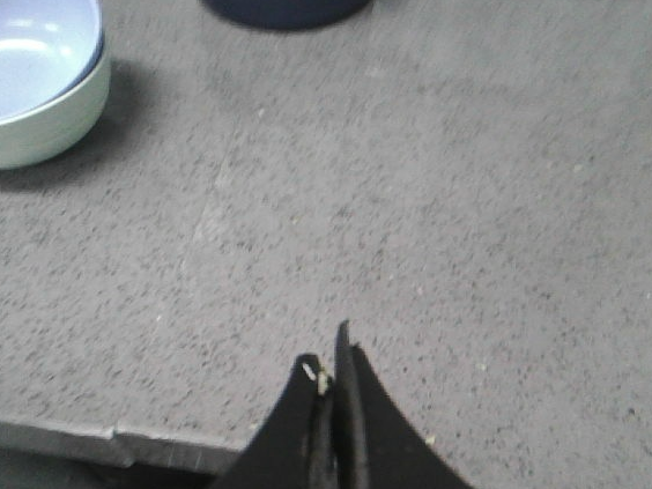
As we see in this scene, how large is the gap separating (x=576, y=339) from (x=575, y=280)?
0.120ft

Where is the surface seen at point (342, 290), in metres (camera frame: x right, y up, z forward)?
(0.009, -0.024, 0.299)

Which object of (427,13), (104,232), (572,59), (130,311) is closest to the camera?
(130,311)

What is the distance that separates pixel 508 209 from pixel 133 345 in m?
0.220

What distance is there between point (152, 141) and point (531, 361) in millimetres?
266

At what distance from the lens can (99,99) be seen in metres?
0.346

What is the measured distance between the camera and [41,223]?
32.9cm

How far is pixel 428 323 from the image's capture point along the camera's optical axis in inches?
11.25

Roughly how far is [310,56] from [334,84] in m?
0.041

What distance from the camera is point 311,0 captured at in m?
0.440

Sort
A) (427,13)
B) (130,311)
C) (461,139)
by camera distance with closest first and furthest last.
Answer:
(130,311), (461,139), (427,13)

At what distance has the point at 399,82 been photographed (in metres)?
0.414

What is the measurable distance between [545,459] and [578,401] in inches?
1.32

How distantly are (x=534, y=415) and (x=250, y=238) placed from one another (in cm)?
17.1

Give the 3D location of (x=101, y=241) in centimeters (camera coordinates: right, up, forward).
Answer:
(-12.6, 0.2, 32.1)

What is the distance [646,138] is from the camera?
0.373 metres

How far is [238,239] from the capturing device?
321mm

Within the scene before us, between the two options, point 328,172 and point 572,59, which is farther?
point 572,59

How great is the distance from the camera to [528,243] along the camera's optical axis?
31.8 cm

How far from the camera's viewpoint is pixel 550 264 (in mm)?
309

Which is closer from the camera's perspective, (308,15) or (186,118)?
(186,118)

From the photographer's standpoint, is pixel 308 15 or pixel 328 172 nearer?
pixel 328 172

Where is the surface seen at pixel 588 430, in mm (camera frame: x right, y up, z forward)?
(116, -82, 251)
